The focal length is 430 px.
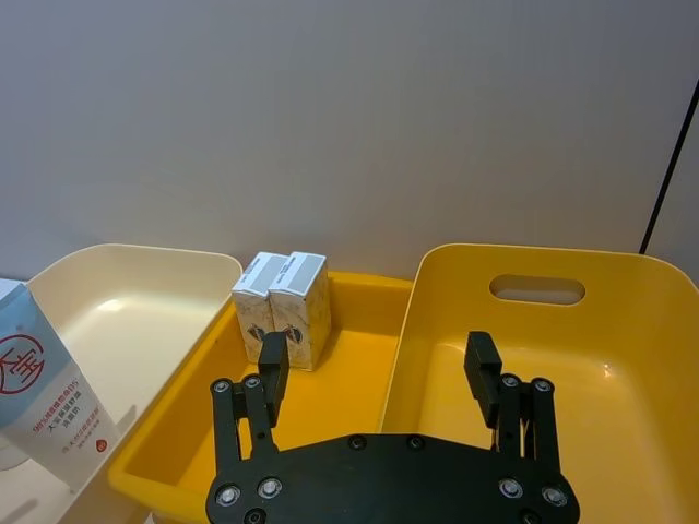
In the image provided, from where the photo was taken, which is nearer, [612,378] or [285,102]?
[285,102]

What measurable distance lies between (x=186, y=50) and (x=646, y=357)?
0.460m

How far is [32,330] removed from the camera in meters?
0.288

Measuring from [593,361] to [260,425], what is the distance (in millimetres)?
370

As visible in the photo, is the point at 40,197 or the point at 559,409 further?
the point at 40,197

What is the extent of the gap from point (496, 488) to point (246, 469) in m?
0.065

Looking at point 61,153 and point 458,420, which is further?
point 61,153

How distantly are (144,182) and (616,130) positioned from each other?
16.95 inches

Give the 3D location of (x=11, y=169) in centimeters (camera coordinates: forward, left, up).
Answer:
(49.1, 39.3, 10.7)

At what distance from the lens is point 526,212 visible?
35.2 cm

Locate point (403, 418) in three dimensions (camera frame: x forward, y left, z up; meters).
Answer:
(0.327, -0.040, -0.120)

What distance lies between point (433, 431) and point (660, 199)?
256 millimetres

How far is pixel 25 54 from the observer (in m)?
0.392

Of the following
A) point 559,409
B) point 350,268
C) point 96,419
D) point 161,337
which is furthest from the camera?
point 161,337

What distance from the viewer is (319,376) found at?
0.420 m

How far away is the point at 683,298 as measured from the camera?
1.042ft

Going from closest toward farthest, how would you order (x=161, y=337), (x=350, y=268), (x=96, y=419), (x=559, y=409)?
(x=96, y=419)
(x=559, y=409)
(x=350, y=268)
(x=161, y=337)

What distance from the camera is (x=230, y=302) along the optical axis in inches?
16.27

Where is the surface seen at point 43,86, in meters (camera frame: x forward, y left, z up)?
(0.408, 0.296, 0.169)

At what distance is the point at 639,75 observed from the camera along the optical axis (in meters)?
0.274

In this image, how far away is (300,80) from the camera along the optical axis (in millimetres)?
336

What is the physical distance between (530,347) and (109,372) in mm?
434

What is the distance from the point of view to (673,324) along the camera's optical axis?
32.5 cm
